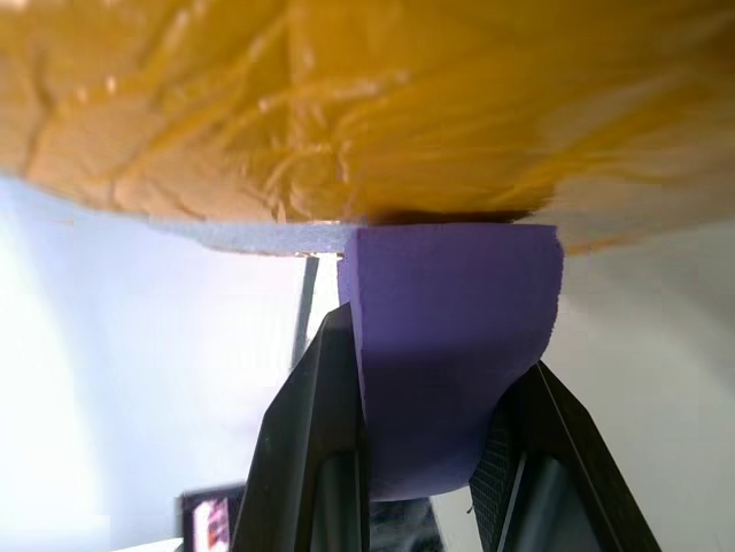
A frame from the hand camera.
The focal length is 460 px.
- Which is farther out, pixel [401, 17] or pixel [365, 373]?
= pixel [365, 373]
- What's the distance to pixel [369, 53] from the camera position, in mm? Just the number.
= 38
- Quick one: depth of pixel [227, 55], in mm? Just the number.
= 39
